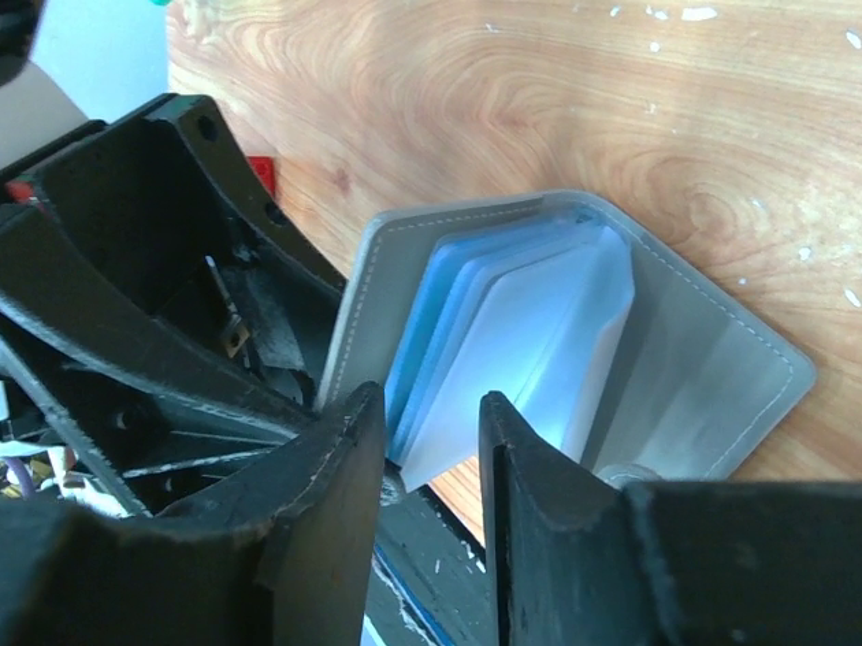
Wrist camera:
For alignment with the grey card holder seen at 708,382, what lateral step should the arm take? The side-to-side move that centers the gripper on the grey card holder seen at 708,382 is 2.9 inches to the right.
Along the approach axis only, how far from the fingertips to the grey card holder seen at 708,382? Depth-wise, along the approach, the grey card holder seen at 708,382 lies in front of the fingers by 0.3 inches.
